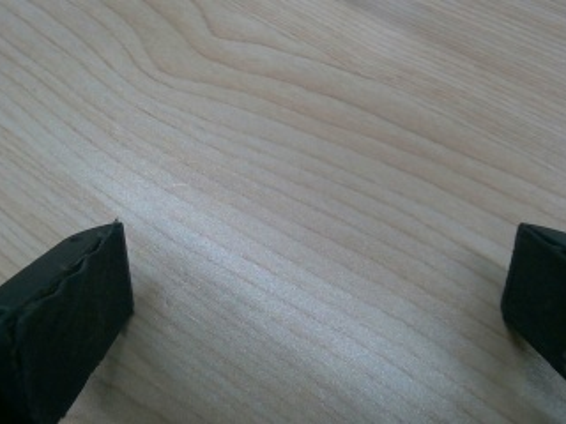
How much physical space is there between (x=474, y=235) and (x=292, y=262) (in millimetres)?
49

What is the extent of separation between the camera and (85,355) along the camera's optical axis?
68 mm

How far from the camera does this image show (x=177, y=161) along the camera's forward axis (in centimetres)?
11.5

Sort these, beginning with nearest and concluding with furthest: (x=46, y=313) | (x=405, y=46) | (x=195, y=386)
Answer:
1. (x=46, y=313)
2. (x=195, y=386)
3. (x=405, y=46)

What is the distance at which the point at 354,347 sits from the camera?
90 mm

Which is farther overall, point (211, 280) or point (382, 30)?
point (382, 30)

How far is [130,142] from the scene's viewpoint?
118 millimetres

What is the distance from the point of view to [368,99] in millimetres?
125

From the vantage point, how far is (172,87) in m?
0.128

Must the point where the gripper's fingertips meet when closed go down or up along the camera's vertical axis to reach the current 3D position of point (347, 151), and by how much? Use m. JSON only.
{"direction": "up", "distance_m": 0.025}

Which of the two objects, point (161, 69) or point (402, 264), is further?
point (161, 69)

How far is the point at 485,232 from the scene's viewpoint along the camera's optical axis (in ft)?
0.339

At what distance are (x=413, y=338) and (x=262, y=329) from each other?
0.117 ft

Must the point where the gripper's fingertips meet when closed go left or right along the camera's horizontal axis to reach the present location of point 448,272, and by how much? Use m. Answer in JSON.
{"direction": "right", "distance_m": 0.034}

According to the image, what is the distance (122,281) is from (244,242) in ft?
0.107

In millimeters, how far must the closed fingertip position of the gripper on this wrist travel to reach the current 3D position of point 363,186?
20

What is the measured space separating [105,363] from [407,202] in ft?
0.286

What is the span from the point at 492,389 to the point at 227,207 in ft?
0.256

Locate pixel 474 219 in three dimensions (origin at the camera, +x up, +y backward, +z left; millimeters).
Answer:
(-2, -105, -52)

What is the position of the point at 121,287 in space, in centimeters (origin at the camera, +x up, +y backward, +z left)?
(-1.6, -8.0, 3.4)

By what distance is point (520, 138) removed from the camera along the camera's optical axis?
0.117 metres

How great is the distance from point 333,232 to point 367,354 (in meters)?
0.032

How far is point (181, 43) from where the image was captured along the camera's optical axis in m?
0.138

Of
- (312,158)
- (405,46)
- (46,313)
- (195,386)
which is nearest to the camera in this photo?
(46,313)

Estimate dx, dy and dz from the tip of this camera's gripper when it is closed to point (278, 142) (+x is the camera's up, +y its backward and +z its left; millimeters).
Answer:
(28, -5, 10)

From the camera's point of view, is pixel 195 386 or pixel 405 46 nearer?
pixel 195 386

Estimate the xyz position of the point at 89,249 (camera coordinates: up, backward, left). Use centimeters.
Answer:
(-0.7, -7.1, 3.6)
